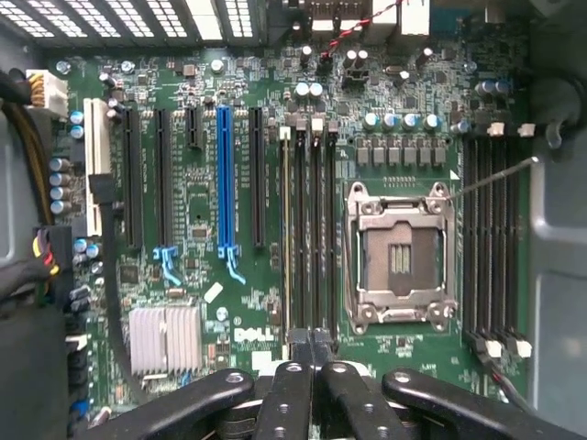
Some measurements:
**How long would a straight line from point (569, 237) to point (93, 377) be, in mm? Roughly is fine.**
319 millimeters

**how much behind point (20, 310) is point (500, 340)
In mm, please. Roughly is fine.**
46 millimeters

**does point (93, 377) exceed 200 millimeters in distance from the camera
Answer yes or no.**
yes

